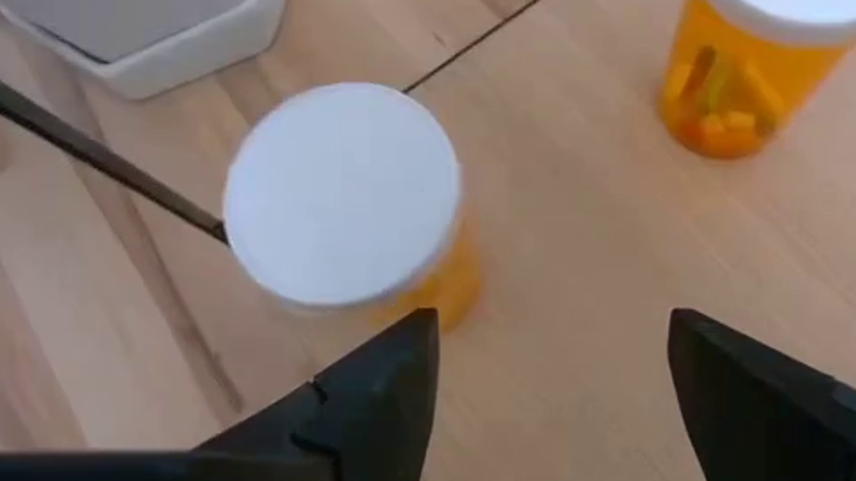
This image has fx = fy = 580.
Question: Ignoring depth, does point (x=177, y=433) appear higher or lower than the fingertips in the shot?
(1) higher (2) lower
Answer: (2)

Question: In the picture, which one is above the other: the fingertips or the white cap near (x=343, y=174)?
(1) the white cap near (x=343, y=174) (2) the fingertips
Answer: (1)

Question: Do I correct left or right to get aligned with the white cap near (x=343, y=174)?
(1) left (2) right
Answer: (1)

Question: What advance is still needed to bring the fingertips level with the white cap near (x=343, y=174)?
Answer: 1.0 centimetres

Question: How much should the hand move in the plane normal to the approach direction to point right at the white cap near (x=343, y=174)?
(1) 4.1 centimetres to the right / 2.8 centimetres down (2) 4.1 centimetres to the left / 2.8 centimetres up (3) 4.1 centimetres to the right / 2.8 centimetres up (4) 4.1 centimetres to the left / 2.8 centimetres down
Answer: (2)

